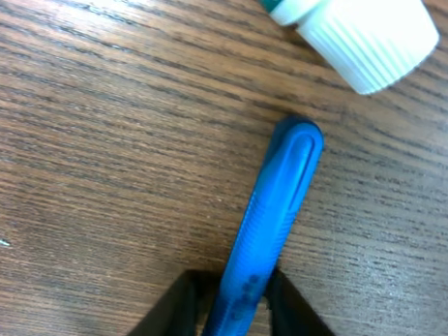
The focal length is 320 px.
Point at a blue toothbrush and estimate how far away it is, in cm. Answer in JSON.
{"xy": [296, 143], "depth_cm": 6.7}
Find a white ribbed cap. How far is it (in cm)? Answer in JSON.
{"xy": [373, 37], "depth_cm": 5.1}
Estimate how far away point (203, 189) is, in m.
0.082
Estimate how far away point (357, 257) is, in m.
0.092
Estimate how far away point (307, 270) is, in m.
0.094
